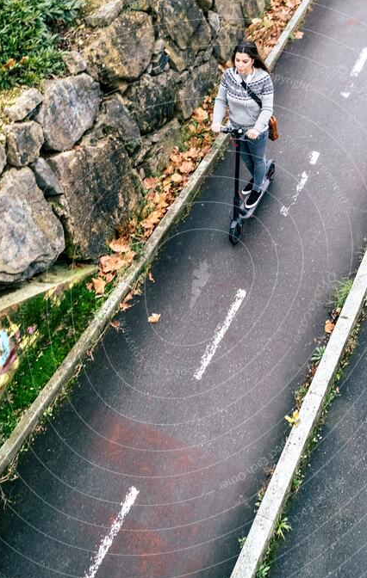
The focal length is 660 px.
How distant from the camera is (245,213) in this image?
8.95 m

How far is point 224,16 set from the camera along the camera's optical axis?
421 inches

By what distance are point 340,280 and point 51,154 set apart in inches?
153

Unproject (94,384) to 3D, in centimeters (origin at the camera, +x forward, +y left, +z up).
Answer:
(796, 107, -115)

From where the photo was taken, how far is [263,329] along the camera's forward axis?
8.08 m

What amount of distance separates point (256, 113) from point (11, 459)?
481 cm

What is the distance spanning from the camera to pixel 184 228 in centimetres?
922

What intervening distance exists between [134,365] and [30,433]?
1.44 meters

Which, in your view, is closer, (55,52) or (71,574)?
(71,574)

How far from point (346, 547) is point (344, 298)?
294cm

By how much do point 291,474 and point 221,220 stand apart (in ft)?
12.7

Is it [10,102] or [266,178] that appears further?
[266,178]

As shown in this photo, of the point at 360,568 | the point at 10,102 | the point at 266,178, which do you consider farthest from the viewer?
the point at 266,178

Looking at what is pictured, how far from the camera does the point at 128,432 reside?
7.53 meters

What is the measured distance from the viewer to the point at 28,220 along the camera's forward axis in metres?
7.65

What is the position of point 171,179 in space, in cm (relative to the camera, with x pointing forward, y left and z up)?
(957, 18, 158)

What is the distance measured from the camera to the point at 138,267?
8.67 m

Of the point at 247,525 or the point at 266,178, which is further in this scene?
the point at 266,178

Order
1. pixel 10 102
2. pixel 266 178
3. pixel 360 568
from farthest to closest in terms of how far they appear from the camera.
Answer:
1. pixel 266 178
2. pixel 10 102
3. pixel 360 568

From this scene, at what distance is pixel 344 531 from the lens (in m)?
6.55

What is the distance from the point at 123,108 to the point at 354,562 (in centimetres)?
611

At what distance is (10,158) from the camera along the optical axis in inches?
291

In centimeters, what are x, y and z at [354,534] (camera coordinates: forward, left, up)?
(652, -171, -246)
